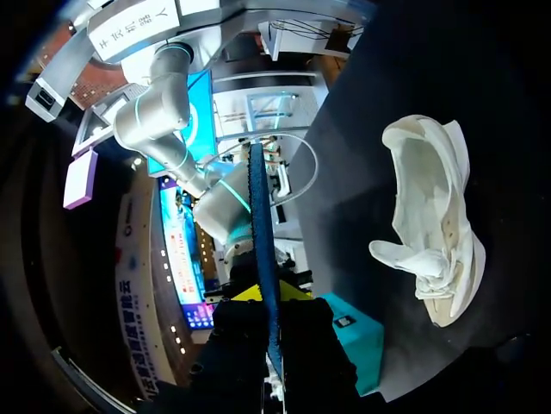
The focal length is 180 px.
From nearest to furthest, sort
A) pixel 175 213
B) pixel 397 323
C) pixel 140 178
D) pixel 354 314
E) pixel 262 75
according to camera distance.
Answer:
pixel 397 323, pixel 354 314, pixel 262 75, pixel 140 178, pixel 175 213

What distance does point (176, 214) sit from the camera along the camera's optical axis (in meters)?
6.15

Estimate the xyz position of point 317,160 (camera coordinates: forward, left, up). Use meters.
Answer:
(0.600, -0.149, 0.173)

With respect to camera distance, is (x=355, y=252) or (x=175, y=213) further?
(x=175, y=213)

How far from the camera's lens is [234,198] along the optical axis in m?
0.34

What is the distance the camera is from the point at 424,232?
18.0 cm

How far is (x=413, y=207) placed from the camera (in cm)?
18.3

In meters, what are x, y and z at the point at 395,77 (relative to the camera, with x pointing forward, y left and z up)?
(0.193, -0.207, 0.228)

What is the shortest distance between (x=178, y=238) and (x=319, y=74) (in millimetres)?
6718

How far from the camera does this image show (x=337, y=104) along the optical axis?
1.318ft

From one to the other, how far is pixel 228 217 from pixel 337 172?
34.2 centimetres

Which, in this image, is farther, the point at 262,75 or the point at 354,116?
the point at 262,75

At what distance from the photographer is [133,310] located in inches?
158.65

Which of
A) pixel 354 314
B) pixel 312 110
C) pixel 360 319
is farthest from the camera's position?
pixel 312 110

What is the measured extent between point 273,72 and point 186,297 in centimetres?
763.4

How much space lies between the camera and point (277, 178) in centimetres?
344.1

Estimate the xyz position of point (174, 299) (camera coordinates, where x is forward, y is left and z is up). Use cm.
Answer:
(575.9, 390.6, -346.1)

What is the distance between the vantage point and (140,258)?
4.57 m

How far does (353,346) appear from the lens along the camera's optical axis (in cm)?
32.1

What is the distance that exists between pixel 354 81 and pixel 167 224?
7.22m

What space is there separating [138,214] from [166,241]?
1690mm

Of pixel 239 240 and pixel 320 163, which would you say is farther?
pixel 320 163

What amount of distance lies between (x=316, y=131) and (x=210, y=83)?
1.43 metres
